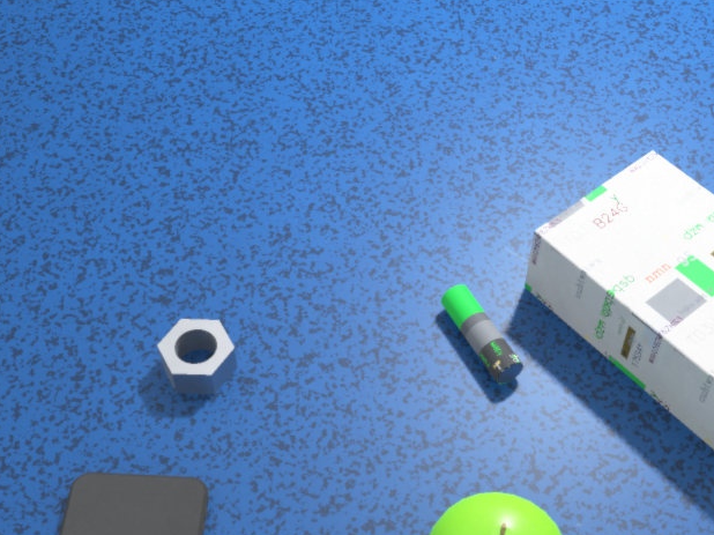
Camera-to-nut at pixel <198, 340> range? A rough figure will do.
701mm
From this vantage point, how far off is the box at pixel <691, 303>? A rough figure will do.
662mm
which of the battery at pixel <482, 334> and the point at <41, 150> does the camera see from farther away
The point at <41, 150>
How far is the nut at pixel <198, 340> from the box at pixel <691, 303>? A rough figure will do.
284mm
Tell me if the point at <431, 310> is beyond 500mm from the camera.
Yes
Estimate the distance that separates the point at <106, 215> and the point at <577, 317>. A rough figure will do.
308mm
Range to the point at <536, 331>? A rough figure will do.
717mm
